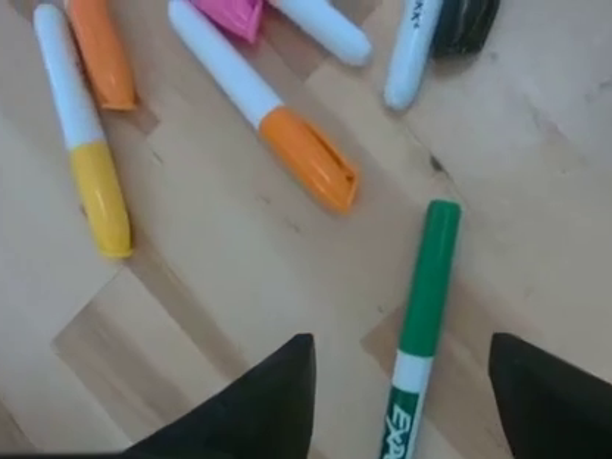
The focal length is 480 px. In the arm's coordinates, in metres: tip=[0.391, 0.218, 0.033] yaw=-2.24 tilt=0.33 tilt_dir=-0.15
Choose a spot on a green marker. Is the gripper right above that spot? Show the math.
Green marker: pixel (417, 346)
Spot straight below the gripper: (412, 320)
Offset right in the image ≈ 0.002 m
Offset up in the image ≈ -0.007 m
Image right, in the arm's axes = (cos(yaw), sin(yaw)) = (cos(-2.24), sin(-2.24)) = (-0.620, -0.784)
Image up, in the arm's axes = (-sin(yaw), cos(yaw)) = (0.784, -0.620)
Move = offset right * image right + offset up * image up = 0.002 * (-0.620, -0.784) + (-0.007) * (0.784, -0.620) = (-0.007, 0.003) m
New position = tip + move = (0.391, 0.218) + (-0.007, 0.003) = (0.384, 0.221) m
Distance to move = sqrt((-0.007)^2 + 0.003^2) = 0.008 m
Lined up (within 0.02 m)? 0.008 < 0.02, so yes
